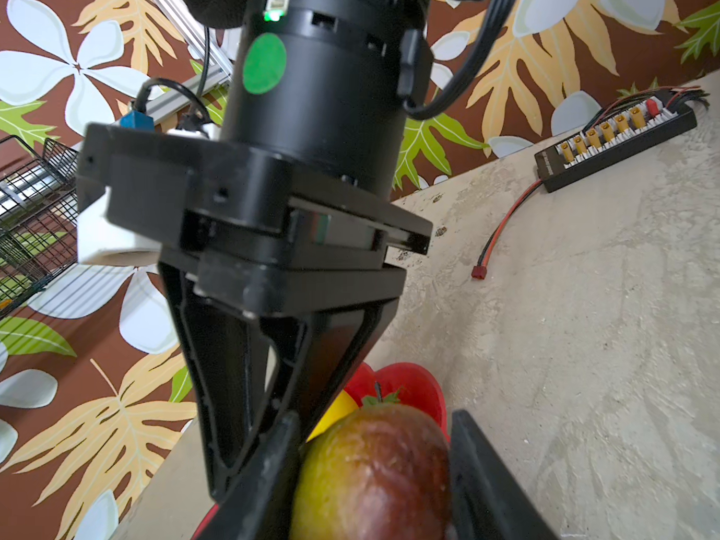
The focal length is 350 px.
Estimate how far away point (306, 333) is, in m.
0.088
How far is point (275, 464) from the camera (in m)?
0.074
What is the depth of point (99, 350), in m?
0.526
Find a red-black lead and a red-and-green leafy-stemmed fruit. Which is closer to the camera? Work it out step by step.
Red-black lead: pixel (499, 231), depth ≈ 39.9 cm
Red-and-green leafy-stemmed fruit: pixel (374, 478), depth ≈ 7.4 cm
Depths: 7.4 < 39.9
Closer: red-and-green leafy-stemmed fruit
